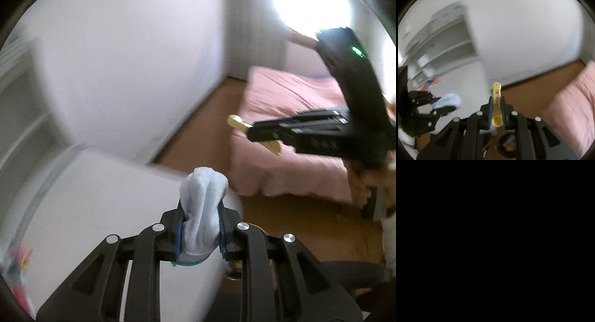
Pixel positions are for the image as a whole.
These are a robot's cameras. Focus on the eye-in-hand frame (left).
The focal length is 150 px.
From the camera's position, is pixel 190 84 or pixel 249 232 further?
pixel 190 84

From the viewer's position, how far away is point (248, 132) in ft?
0.497

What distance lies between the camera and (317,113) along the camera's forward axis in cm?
12.6

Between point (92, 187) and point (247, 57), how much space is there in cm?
266.5

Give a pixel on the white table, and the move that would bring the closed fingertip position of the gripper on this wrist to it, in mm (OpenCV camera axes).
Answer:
(99, 198), offset (-169, 26, 83)

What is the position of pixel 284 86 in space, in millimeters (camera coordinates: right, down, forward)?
(807, -718, 1129)

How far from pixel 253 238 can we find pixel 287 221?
34.50 inches

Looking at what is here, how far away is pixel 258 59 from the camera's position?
1.894m

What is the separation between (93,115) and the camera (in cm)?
50.9

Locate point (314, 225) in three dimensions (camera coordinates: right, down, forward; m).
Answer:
(0.710, 0.387, 0.673)

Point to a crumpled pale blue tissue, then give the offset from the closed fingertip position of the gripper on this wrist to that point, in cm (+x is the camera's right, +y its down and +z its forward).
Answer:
(201, 198), offset (0.2, -1.2, -3.4)

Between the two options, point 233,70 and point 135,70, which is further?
point 233,70

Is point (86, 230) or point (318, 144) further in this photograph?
point (86, 230)

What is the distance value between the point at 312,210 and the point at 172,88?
1.300 meters

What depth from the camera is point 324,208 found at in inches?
28.86

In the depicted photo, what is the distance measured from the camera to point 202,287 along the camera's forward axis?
0.131 metres

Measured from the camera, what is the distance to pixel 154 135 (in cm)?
103.4

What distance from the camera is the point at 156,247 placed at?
6.4 centimetres

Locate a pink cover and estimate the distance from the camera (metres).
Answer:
(275, 99), 0.945 metres

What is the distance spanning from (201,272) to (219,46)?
217.8cm
